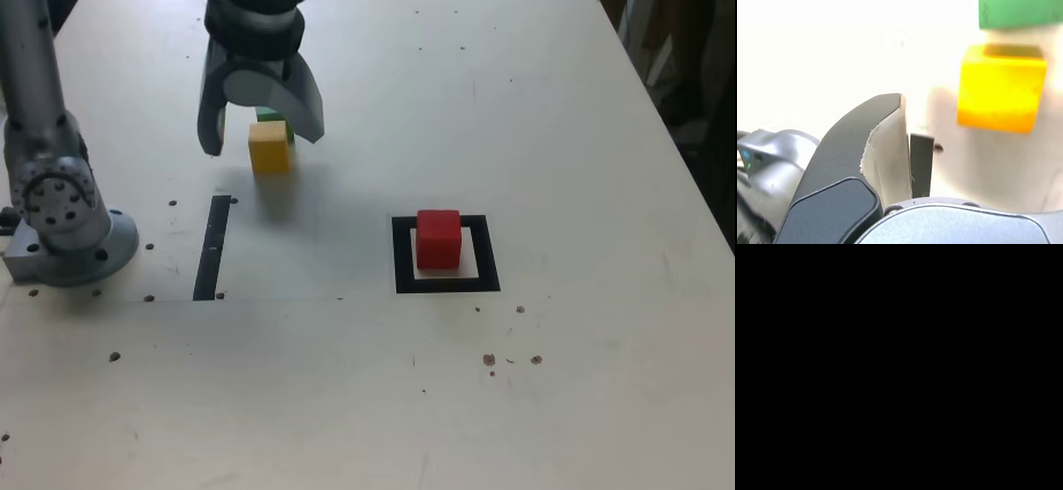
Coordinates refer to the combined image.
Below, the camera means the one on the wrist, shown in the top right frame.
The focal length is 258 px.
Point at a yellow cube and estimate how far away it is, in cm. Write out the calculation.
Location: (1001, 86)
Edges: (959, 84), (1042, 91)
Span in the image = √((1042 - 959)² + (91 - 84)²) = 83 px
Real span ≈ 4.0 cm
Depth = focal length × real span / span in the image = 258 × 4.0 / 83 = 12.4 cm
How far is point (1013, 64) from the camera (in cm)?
12.4
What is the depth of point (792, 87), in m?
0.232
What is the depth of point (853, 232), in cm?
6.1
